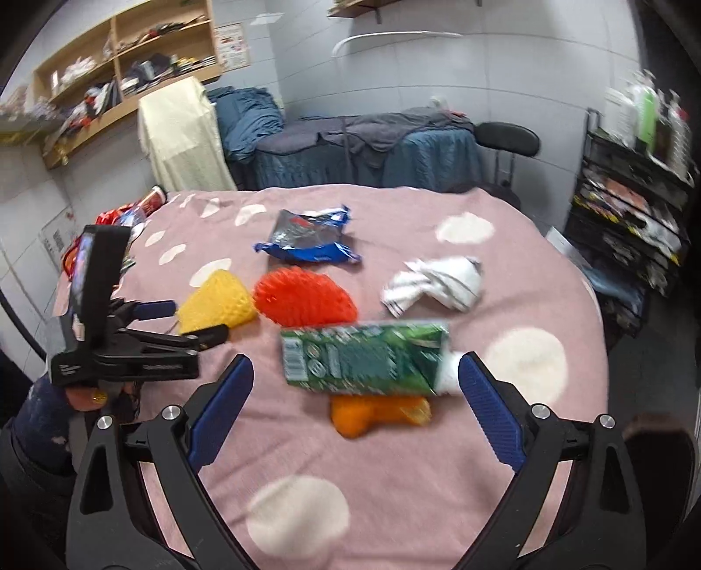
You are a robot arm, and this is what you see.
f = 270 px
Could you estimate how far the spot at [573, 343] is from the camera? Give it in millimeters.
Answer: Approximately 154mm
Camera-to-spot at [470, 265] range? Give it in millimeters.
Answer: Approximately 190mm
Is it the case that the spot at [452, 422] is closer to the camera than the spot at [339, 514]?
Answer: Nope
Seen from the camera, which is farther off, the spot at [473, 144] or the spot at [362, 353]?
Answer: The spot at [473, 144]
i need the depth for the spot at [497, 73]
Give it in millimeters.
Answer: Approximately 800mm
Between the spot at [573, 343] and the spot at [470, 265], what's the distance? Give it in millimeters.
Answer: Approximately 108mm
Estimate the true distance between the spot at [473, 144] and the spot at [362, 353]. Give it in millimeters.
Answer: Approximately 1135mm
